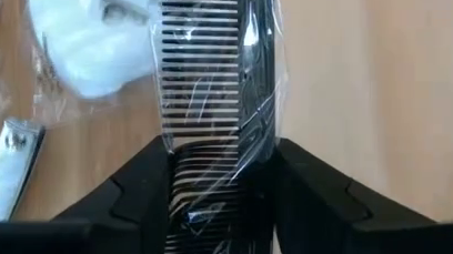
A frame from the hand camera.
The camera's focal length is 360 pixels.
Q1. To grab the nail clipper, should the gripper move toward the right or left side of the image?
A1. left

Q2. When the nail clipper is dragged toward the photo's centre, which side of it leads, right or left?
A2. right

